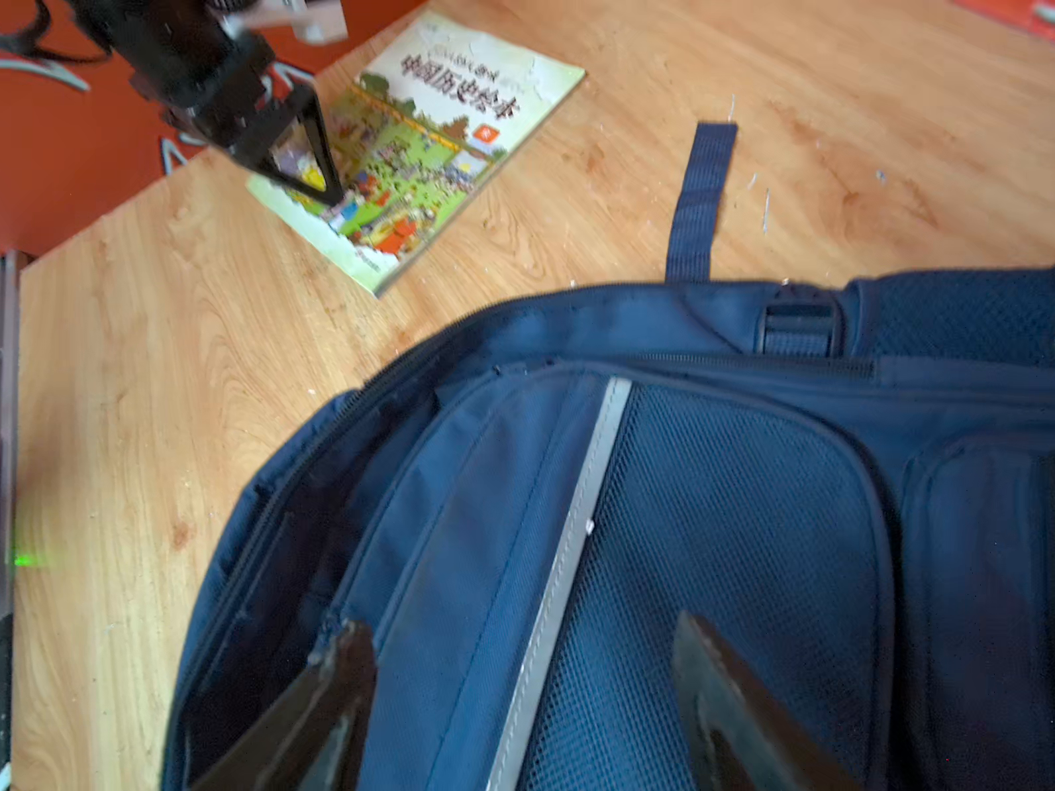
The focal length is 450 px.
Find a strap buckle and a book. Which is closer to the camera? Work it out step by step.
Strap buckle: at (799, 324), depth ≈ 20.0 cm
Book: at (446, 103), depth ≈ 37.7 cm
Depths: 20.0 < 37.7
Answer: strap buckle
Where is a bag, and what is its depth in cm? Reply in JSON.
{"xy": [869, 473], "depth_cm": 16.5}
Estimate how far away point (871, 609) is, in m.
0.145
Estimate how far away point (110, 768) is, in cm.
22.9
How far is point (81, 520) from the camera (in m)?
0.296
